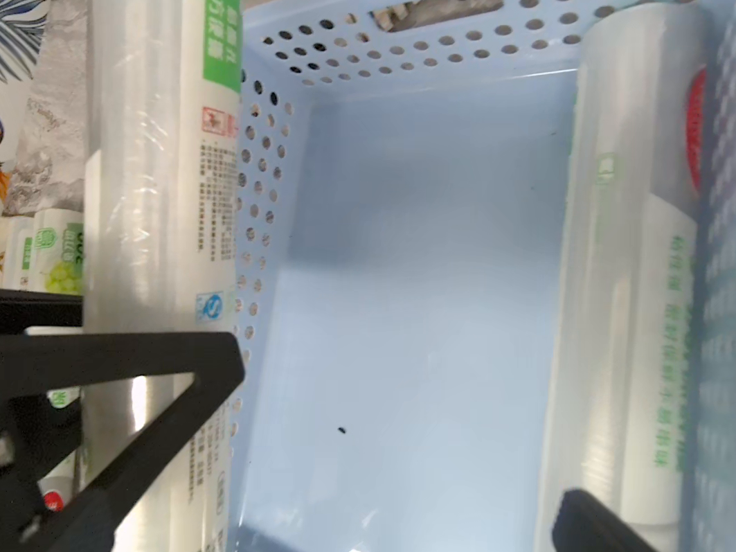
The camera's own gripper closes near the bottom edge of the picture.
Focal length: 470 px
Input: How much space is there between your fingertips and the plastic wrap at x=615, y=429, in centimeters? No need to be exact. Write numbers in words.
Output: thirteen centimetres
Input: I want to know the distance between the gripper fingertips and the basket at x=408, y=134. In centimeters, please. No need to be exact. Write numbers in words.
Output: twenty-four centimetres
